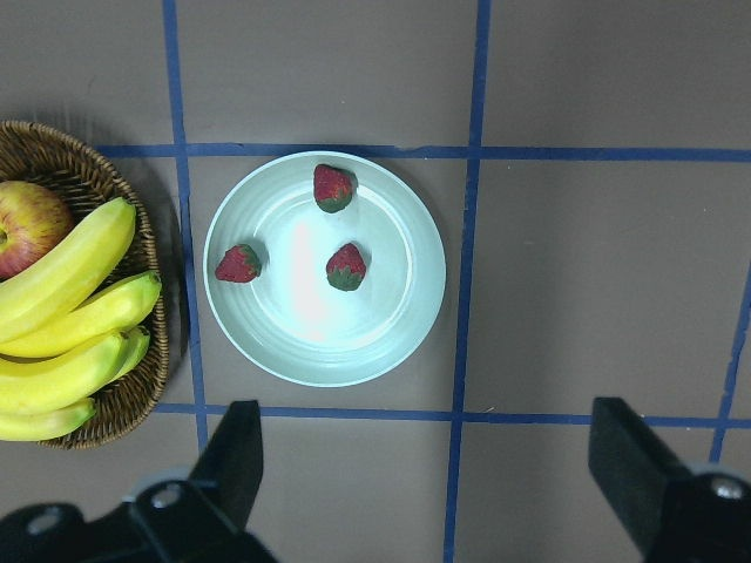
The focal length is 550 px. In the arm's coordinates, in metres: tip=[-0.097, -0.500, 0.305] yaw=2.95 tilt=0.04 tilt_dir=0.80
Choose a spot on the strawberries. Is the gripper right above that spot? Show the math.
Strawberries: at (344, 266)
Where the gripper would land: (414, 241)
Offset right in the image: about -0.056 m
Offset up in the image: about -0.016 m
Image right, in the arm's axes = (cos(yaw), sin(yaw)) = (cos(2.95), sin(2.95)) = (-0.982, 0.190)
Image up, in the arm's axes = (-sin(yaw), cos(yaw)) = (-0.190, -0.982)
Move = offset right * image right + offset up * image up = -0.056 * (-0.982, 0.190) + (-0.016) * (-0.190, -0.982) = (0.058, 0.005) m
Goal = tip + move = (-0.097, -0.500) + (0.058, 0.005) = (-0.039, -0.495) m
Length of the move = sqrt(0.058^2 + 0.005^2) = 0.058 m
Lined up (within 0.02 m)? 0.058 >= 0.02, so no
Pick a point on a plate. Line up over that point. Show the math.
Plate: at (304, 323)
Where the gripper would land: (414, 241)
Offset right in the image: about -0.096 m
Offset up in the image: about -0.072 m
Image right, in the arm's axes = (cos(yaw), sin(yaw)) = (cos(2.95), sin(2.95)) = (-0.982, 0.190)
Image up, in the arm's axes = (-sin(yaw), cos(yaw)) = (-0.190, -0.982)
Move = offset right * image right + offset up * image up = -0.096 * (-0.982, 0.190) + (-0.072) * (-0.190, -0.982) = (0.108, 0.052) m
Goal = tip + move = (-0.097, -0.500) + (0.108, 0.052) = (0.011, -0.448) m
Length of the move = sqrt(0.108^2 + 0.052^2) = 0.120 m
Lined up before the move (within 0.02 m)? 0.120 >= 0.02, so no
